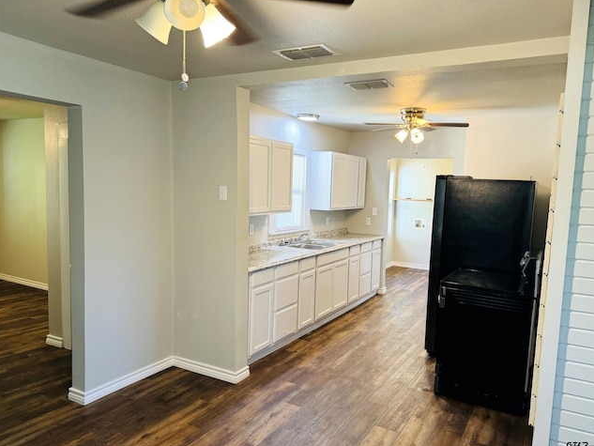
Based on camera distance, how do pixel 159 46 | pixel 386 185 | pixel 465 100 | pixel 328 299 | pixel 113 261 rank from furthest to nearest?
pixel 386 185, pixel 328 299, pixel 465 100, pixel 113 261, pixel 159 46

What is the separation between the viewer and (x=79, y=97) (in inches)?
114

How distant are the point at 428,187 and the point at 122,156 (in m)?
6.41

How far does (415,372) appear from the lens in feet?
12.4

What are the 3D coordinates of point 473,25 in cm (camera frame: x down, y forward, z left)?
(-99, 213, -89)

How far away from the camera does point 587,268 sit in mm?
1934

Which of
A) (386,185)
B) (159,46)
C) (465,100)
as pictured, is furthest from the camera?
(386,185)

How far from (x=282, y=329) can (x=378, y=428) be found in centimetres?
147

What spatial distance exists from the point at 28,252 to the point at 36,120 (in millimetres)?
1967

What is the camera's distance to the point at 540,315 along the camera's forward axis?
2.12 metres

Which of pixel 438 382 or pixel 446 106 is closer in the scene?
pixel 438 382

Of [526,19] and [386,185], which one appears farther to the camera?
[386,185]

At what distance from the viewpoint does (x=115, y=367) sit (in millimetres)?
3263

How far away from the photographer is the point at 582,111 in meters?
1.90

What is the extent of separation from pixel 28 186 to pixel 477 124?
6296 mm

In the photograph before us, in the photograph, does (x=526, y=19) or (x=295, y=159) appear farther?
(x=295, y=159)

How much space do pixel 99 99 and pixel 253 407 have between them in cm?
248

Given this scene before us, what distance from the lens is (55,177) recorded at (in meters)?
4.03

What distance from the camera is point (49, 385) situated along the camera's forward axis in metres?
3.32

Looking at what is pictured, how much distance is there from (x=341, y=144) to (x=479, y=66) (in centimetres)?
385

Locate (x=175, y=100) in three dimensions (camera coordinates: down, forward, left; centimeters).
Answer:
(-102, 355, 102)

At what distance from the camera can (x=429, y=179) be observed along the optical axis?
8.28 meters

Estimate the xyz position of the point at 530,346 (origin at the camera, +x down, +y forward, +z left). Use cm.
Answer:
(89, 304, -168)
